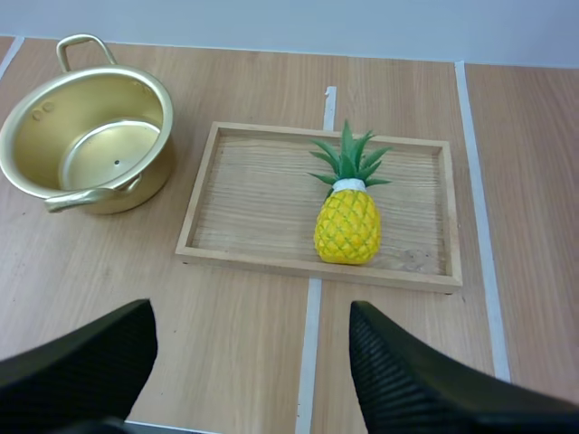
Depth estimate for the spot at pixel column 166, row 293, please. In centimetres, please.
I'd say 33.3 centimetres.

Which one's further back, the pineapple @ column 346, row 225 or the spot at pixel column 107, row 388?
The pineapple @ column 346, row 225 is deeper.

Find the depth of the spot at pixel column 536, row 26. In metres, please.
The spot at pixel column 536, row 26 sits about 0.403 metres away.

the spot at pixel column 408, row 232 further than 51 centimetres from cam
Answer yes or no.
no

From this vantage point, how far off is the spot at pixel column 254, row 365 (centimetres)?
30.4 centimetres from the camera.

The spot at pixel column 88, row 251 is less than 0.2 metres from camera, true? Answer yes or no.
no

